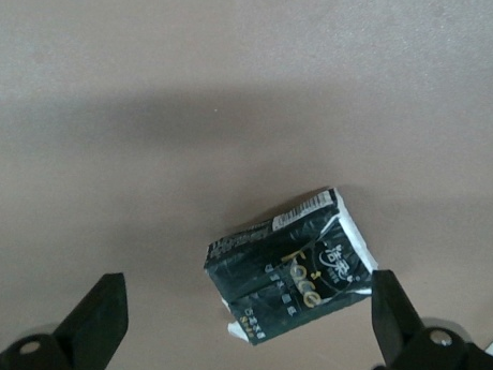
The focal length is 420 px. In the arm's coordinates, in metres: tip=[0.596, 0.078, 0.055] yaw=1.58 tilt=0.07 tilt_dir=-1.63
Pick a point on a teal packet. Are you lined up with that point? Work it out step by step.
Teal packet: at (301, 265)
Spot straight below the gripper: (258, 245)
Offset right in the picture: about 0.020 m
Offset up in the picture: about -0.008 m
Picture right, in the arm's axes = (cos(yaw), sin(yaw)) = (cos(1.58), sin(1.58)) = (-0.009, 1.000)
Picture up, in the arm's axes = (-sin(yaw), cos(yaw)) = (-1.000, -0.009)
Move = offset right * picture right + offset up * picture up = 0.020 * (-0.009, 1.000) + (-0.008) * (-1.000, -0.009) = (0.008, 0.020) m
Target = tip + move = (0.596, 0.078) + (0.008, 0.020) = (0.604, 0.098) m
Distance to move = sqrt(0.008^2 + 0.020^2) = 0.022 m
Lined up (within 0.02 m)? 0.022 >= 0.02, so no
